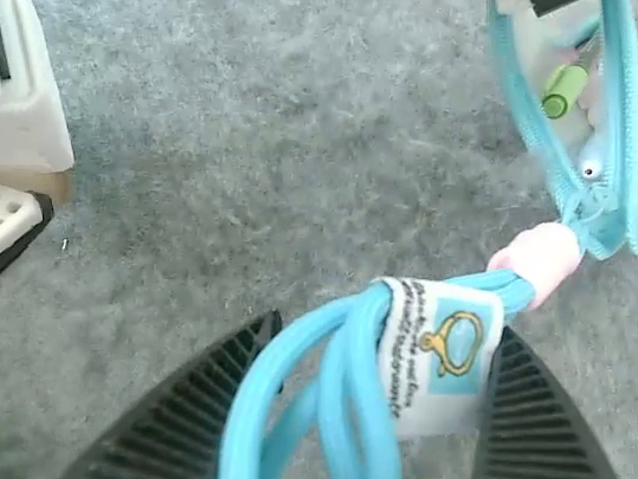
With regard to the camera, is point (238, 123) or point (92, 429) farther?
point (238, 123)

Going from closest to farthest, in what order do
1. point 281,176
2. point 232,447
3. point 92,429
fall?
1. point 232,447
2. point 92,429
3. point 281,176

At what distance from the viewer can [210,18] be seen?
293 mm

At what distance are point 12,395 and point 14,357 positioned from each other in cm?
1.6

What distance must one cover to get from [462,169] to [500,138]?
0.04 m

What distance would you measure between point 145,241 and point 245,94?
0.313 ft

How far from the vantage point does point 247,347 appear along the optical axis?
12.3 cm

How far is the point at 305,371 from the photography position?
0.26 metres

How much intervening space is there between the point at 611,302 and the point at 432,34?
194 mm

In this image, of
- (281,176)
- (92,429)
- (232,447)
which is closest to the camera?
(232,447)

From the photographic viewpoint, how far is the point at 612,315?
315 millimetres

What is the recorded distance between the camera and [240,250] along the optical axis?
26.9 centimetres

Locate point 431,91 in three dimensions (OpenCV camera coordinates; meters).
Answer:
(0.067, -0.088, 0.317)

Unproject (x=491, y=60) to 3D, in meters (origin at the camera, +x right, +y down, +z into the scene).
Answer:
(0.108, -0.112, 0.334)

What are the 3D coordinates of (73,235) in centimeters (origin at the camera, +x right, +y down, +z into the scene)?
(-11.5, -0.2, 25.3)

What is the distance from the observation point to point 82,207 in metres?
0.26

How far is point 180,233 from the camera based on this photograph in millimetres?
264

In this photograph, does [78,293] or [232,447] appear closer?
[232,447]

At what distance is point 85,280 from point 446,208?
7.56 inches

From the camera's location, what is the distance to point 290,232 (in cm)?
27.7

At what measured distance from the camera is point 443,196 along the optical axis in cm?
30.4

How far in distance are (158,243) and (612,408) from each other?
0.873 ft

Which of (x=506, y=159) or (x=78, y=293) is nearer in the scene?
(x=78, y=293)
